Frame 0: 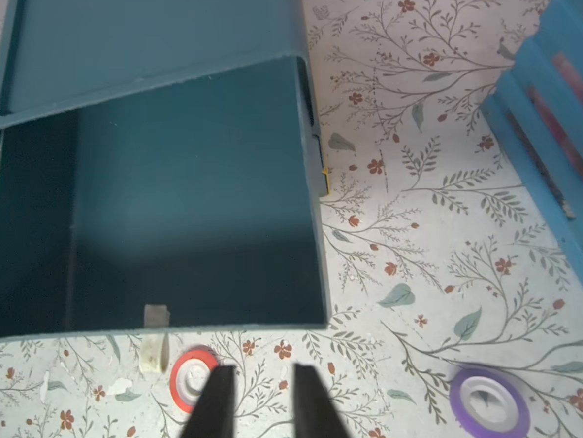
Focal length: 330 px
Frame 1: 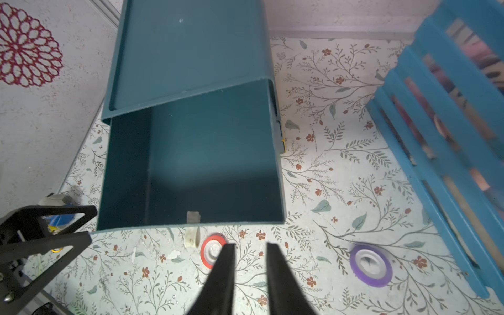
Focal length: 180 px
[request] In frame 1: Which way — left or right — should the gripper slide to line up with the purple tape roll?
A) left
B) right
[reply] B) right
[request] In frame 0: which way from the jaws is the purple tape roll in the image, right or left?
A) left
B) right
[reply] B) right
